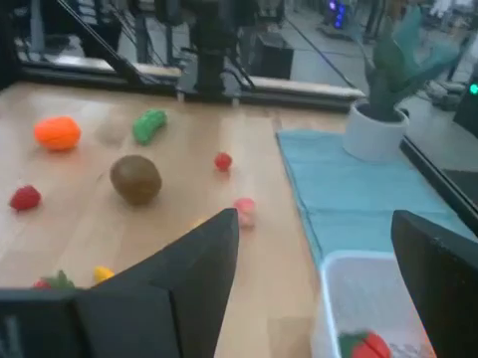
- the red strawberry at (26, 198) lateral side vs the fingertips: left
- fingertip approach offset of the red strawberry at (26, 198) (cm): 20.9
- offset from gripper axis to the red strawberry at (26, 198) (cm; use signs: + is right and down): [-27.6, 8.3]
